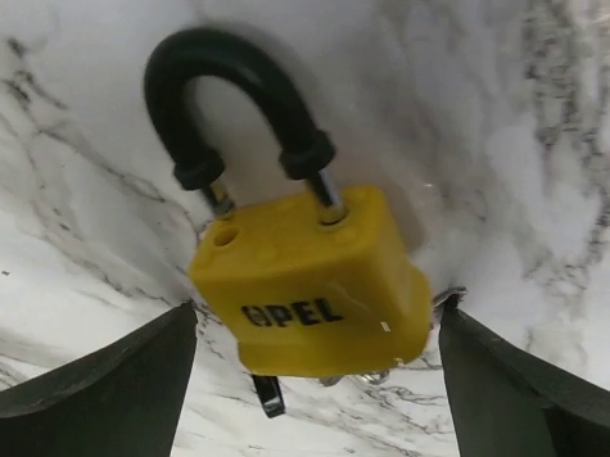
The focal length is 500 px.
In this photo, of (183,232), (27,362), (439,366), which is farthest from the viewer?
(27,362)

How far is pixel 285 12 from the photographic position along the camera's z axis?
90 millimetres

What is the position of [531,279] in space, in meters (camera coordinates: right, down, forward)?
(0.062, 0.014, 0.132)

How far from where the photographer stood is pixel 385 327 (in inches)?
4.17

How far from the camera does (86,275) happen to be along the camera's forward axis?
149 millimetres

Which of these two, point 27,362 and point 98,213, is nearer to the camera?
point 98,213

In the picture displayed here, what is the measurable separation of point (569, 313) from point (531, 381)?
0.066m

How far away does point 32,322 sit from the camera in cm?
17.1

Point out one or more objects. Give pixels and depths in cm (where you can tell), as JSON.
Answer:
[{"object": "key", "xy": [265, 394]}, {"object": "yellow padlock", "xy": [310, 286], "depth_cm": 10.1}, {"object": "black shackle", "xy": [226, 90], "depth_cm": 10.2}]

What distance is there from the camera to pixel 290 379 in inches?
7.23

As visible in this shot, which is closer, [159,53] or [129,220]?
[159,53]

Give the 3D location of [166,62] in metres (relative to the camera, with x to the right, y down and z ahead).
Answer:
(-0.025, -0.030, 0.095)

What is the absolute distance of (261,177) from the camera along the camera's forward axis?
0.117 metres

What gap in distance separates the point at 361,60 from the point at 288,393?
0.137 m

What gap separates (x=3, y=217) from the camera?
135mm

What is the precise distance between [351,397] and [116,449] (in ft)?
0.363

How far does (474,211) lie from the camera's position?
0.117 meters

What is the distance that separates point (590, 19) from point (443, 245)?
60 mm
